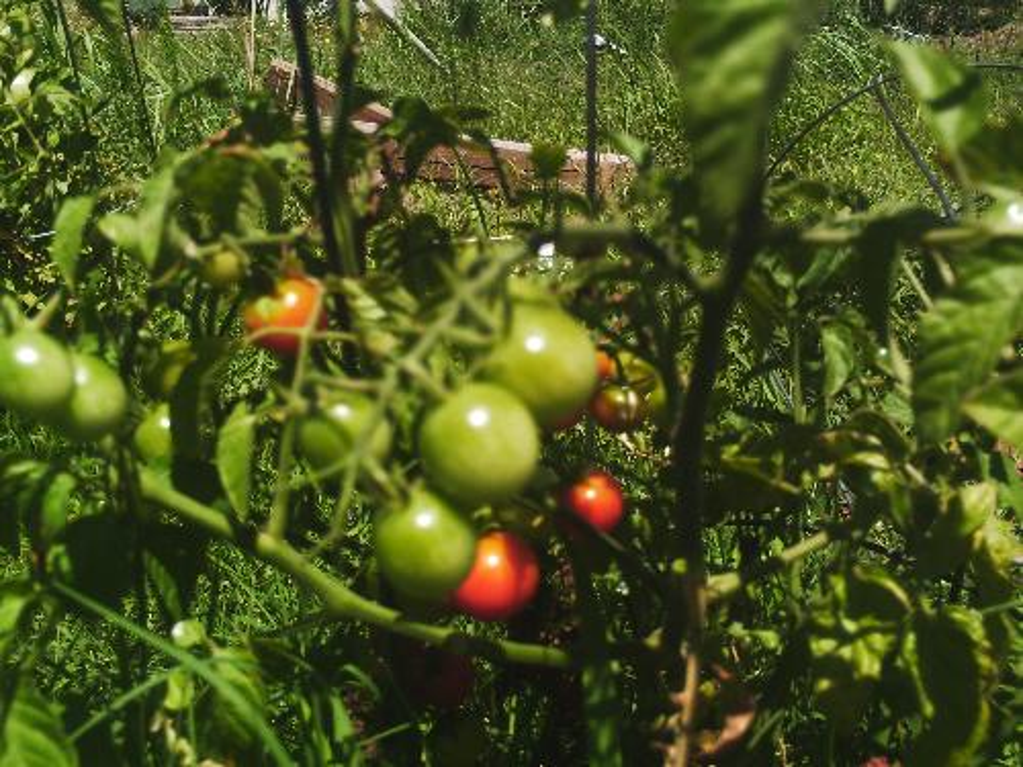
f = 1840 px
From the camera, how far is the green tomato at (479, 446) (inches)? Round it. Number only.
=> 21
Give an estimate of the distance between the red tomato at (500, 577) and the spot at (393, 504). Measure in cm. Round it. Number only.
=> 8
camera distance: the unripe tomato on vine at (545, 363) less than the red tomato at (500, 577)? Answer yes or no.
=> Yes.
